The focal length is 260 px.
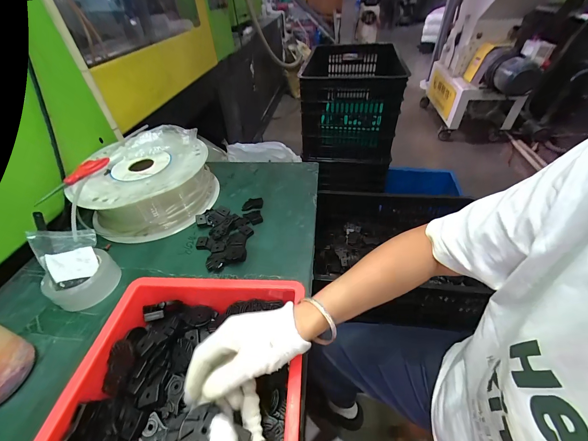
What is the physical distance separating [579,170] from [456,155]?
1816 mm

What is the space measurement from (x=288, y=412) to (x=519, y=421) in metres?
0.203

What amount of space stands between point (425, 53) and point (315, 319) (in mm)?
2704

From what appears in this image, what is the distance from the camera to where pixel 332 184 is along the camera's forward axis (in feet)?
3.545

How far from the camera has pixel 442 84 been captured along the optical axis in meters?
1.806

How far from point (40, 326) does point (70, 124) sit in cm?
50.3

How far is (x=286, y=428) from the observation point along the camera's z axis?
0.261 meters

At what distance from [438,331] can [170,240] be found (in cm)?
60.4

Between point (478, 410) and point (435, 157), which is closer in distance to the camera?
point (478, 410)

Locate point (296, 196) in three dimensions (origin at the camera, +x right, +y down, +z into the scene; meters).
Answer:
(0.006, -0.060, 0.658)

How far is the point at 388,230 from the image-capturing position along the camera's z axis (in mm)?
866

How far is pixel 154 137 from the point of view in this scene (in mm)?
668

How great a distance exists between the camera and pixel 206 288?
15.31 inches

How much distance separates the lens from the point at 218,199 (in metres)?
0.679

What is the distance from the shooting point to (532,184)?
0.261 m

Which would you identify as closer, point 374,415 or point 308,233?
point 308,233

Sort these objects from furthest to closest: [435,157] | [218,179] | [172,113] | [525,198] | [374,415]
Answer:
[435,157]
[172,113]
[374,415]
[218,179]
[525,198]

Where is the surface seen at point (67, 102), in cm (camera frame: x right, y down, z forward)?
(-55.2, -28.8, 63.6)

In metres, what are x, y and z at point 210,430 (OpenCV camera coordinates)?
(-0.076, 0.191, 0.238)

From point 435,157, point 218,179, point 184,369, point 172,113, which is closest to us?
point 184,369

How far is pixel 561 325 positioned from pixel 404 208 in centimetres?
66.0

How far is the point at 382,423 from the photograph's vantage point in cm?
85.7

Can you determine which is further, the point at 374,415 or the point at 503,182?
the point at 503,182
